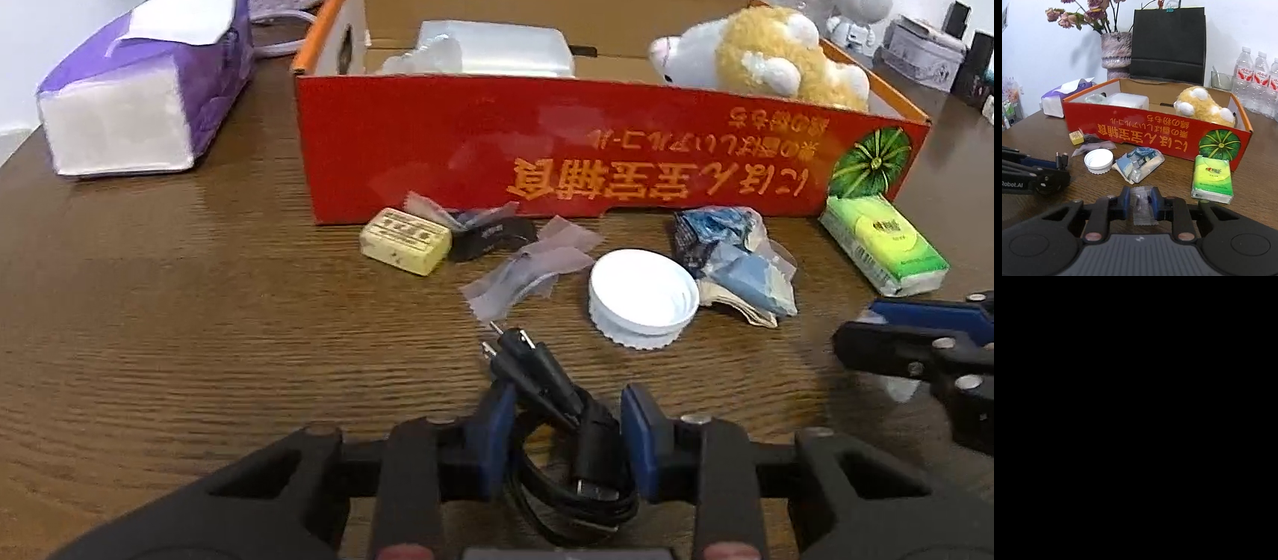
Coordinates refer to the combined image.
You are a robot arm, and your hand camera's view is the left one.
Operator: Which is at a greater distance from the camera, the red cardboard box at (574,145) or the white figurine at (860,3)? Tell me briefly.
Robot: My answer is the white figurine.
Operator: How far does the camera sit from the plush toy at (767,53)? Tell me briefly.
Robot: Roughly 10.7 inches.
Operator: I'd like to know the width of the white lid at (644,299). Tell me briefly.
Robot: It measures about 1.7 inches.
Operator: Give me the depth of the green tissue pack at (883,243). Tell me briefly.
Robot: 10.0 inches or so.
